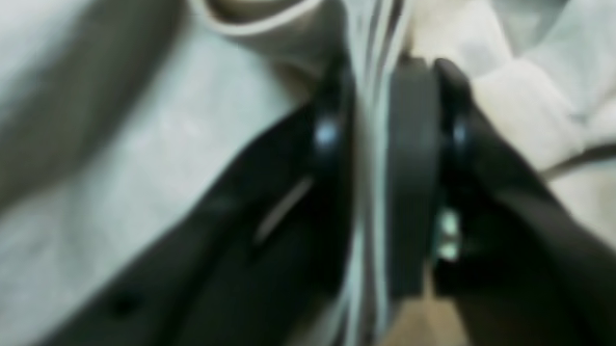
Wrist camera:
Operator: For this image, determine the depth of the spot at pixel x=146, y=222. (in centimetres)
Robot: 16.5 centimetres.
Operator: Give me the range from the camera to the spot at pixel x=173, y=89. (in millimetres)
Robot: 168 millimetres.
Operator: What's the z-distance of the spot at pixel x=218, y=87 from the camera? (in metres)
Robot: 0.166 metres.
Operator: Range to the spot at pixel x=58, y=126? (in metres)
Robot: 0.163 metres.
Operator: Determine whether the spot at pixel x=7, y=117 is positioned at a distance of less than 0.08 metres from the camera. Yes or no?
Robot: No.
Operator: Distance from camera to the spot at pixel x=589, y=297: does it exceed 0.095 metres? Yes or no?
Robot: No.
